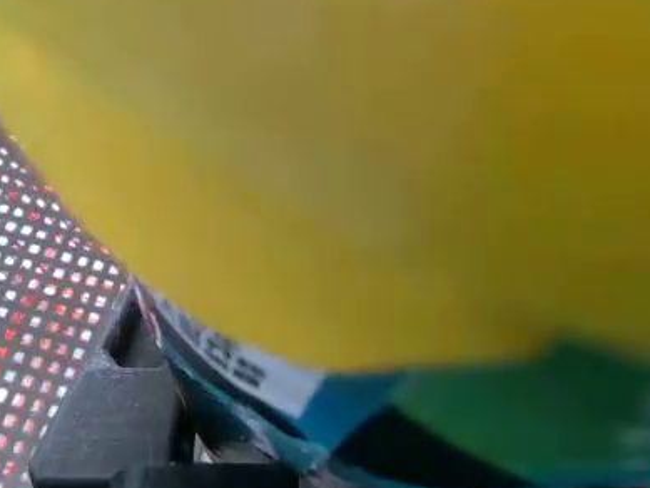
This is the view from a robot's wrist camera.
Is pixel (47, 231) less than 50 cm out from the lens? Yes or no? Yes
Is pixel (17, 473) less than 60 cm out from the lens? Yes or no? Yes
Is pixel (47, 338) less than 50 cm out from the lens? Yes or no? Yes
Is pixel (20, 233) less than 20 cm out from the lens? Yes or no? No
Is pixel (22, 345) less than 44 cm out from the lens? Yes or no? Yes
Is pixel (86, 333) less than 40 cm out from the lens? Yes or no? Yes
